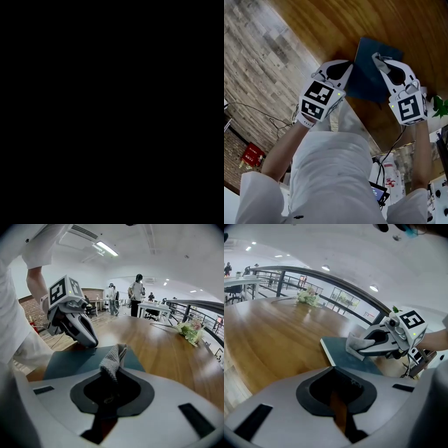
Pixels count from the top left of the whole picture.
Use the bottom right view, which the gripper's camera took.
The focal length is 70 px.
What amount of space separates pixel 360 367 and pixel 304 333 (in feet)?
0.555

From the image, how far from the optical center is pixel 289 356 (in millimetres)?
104

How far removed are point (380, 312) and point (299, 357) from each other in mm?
749

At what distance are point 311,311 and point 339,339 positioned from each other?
9.03 inches

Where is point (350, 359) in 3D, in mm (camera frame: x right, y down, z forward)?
(35, 57, 151)

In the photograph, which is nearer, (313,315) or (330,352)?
(330,352)

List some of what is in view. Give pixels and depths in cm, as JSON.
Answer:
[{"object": "notebook", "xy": [340, 353], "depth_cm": 15.2}, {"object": "railing", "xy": [325, 275], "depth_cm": 51.2}, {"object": "cloth", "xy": [356, 347], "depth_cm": 15.4}]

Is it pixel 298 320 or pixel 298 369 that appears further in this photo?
pixel 298 320

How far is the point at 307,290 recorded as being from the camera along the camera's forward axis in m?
0.369

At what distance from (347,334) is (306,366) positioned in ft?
0.725

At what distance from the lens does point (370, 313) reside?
65.4 centimetres

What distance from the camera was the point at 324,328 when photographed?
23.9 centimetres

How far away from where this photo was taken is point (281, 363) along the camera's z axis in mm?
87

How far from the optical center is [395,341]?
0.442 ft

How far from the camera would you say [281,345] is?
11.1 cm

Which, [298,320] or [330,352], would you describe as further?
[298,320]

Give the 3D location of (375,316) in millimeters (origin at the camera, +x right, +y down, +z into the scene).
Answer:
(428, -211, 649)
